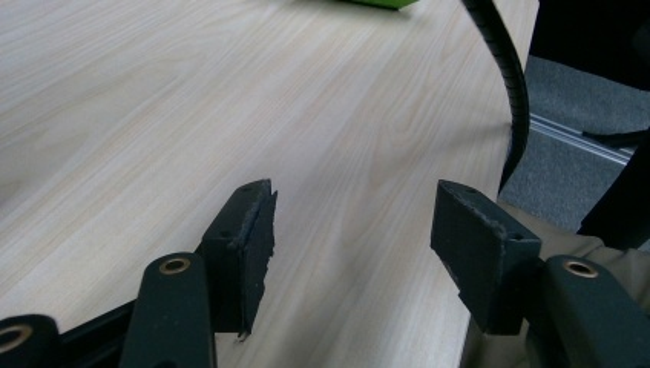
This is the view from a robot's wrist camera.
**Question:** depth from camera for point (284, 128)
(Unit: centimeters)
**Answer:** Roughly 22 centimeters from the viewpoint.

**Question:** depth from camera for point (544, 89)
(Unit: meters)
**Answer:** 1.33 meters or so.

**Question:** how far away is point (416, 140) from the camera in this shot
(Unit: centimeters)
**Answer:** Roughly 22 centimeters from the viewpoint.

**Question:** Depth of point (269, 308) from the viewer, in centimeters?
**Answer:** 15 centimeters or so.

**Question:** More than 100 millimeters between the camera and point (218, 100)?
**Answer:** Yes

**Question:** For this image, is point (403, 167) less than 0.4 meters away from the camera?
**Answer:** Yes

